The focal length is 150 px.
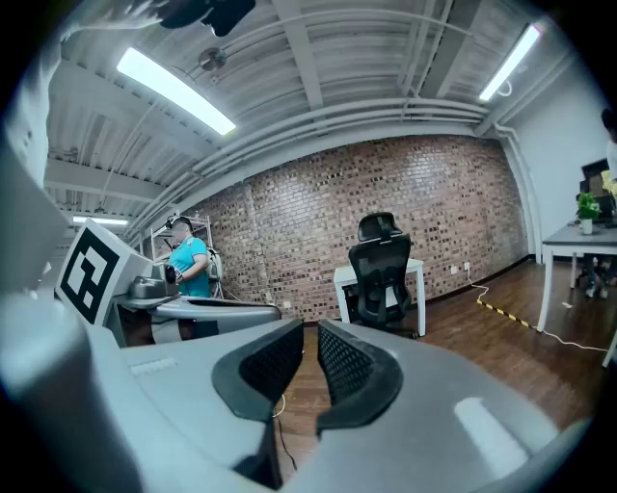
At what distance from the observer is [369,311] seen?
3.480 feet

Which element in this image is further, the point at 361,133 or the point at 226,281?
the point at 226,281

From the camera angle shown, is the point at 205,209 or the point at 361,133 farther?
the point at 205,209

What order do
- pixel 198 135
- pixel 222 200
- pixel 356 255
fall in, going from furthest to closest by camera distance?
1. pixel 222 200
2. pixel 198 135
3. pixel 356 255

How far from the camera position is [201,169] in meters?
1.763

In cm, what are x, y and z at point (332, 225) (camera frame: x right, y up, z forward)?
(27.3, 28.3, 179.2)

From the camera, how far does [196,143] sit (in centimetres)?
141.7

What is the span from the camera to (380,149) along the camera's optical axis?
1.616m

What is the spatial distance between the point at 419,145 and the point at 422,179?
1.749 ft

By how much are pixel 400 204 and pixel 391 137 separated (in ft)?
3.267

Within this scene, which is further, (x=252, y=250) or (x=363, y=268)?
(x=252, y=250)

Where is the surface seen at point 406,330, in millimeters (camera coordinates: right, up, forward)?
(963, -827, 1191)

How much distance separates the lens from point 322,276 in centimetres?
183.9

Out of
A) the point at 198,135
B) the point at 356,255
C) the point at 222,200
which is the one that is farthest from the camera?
the point at 222,200

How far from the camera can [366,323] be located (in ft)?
3.611

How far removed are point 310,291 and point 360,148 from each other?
202.5cm

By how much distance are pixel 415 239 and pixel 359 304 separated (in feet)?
3.831

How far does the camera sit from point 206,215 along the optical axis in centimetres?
221.5

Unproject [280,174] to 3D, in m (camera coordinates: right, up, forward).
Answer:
(-0.426, 1.043, 1.906)

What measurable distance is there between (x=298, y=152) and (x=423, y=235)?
1993mm

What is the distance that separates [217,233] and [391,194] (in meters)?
2.644

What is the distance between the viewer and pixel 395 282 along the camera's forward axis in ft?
3.373

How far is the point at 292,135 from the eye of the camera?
1591 mm
